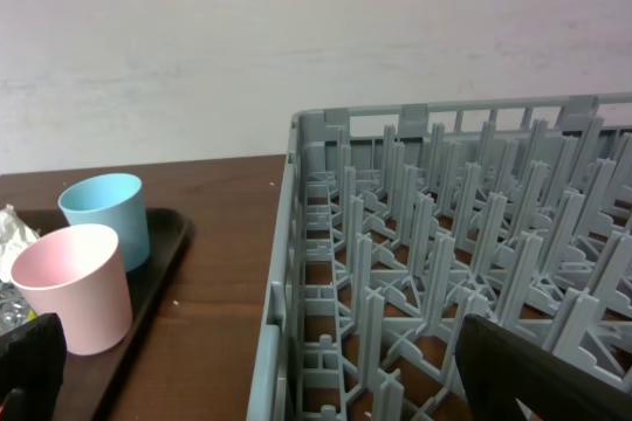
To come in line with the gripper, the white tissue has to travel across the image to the right.
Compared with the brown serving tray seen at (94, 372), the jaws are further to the right in the image.
